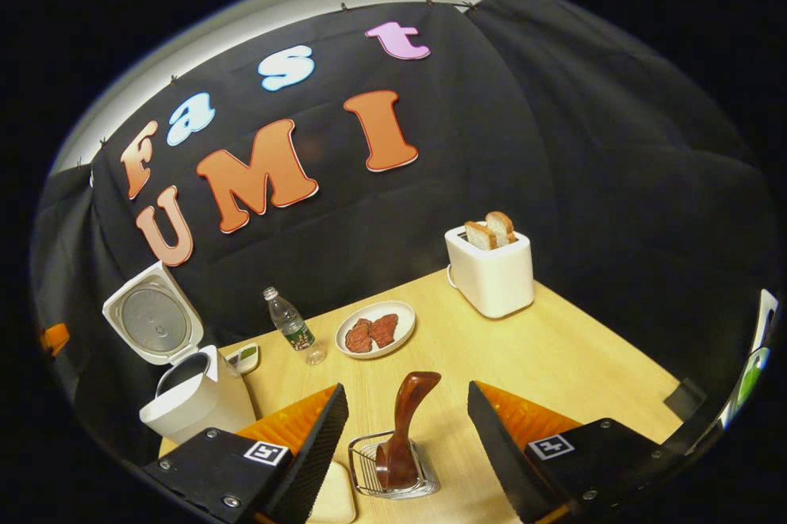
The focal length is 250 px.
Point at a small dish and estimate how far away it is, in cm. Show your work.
Pixel: (384, 307)
Edge pixels: (336, 343), (415, 317)
Size in pixels = √((415 − 336)² + (343 − 317)²) = 83 px
True size ≈ 20.1 cm
Depth = focal length × true size ÷ size in pixels = 250 × 20.1 ÷ 83 = 60.5 cm
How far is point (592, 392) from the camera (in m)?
0.254
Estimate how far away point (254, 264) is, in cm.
73.6
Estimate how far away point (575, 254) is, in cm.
76.1
